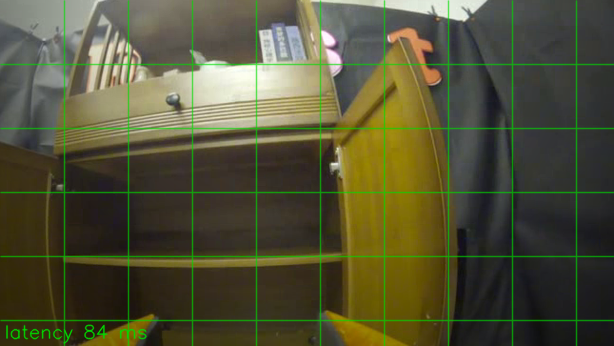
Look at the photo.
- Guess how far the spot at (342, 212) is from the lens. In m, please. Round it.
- 0.48 m
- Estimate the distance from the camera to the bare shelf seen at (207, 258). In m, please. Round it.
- 0.49 m
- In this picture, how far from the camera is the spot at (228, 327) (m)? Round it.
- 0.74 m
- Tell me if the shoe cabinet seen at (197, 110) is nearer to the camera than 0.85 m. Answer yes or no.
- Yes
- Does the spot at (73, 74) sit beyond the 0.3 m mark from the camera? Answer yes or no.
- Yes
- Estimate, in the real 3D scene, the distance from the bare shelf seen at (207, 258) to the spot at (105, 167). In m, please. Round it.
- 0.33 m
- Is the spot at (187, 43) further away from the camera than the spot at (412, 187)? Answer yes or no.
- Yes
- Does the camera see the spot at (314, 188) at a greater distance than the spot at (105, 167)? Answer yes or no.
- Yes
